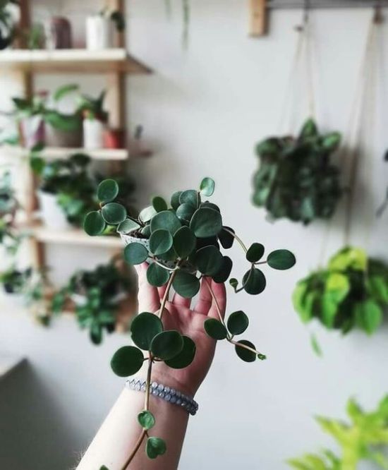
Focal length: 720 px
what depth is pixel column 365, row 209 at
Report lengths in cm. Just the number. 203.4
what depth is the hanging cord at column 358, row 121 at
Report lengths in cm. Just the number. 197.1
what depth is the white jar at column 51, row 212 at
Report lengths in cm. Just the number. 210.8
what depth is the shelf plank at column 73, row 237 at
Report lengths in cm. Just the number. 208.2
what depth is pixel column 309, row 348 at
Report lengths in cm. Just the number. 214.9
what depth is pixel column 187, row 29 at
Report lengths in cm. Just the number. 200.5
